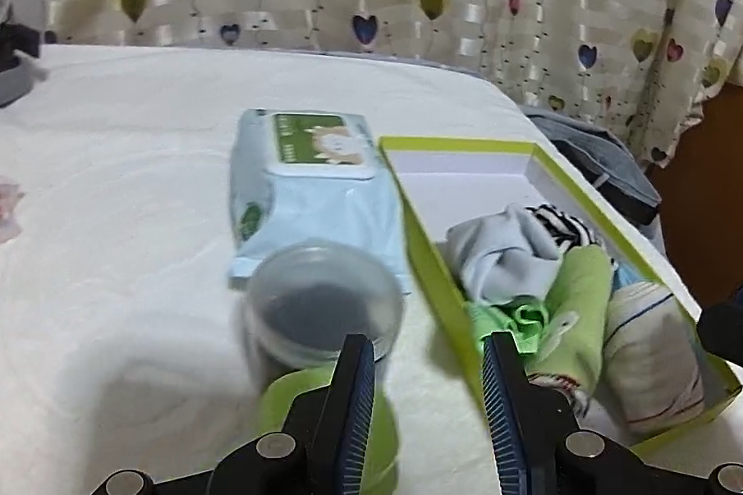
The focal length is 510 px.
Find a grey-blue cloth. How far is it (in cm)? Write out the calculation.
Location: (498, 257)
Edge pixels: (457, 277), (555, 243)
Span in pixels = √((555 - 457)² + (277 - 243)²) = 104 px
Physical span ≈ 5.4 cm
Depth = focal length × physical span / span in pixels = 510 × 5.4 / 104 = 26.5 cm
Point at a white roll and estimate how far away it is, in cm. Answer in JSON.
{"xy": [650, 359], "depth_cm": 23.5}
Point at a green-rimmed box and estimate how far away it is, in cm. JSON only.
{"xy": [724, 384], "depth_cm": 26.1}
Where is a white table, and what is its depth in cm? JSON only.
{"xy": [98, 121], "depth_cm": 38.1}
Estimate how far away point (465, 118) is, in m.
0.542
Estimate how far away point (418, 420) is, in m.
0.239
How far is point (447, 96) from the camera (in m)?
0.581
